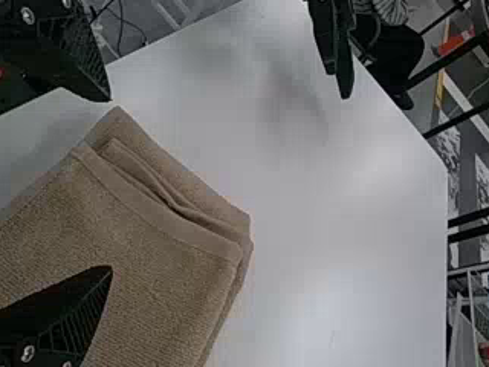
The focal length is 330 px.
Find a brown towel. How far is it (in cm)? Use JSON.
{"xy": [121, 210], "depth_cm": 28.0}
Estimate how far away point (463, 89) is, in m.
4.885
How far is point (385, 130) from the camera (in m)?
0.691
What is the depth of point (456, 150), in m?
3.676
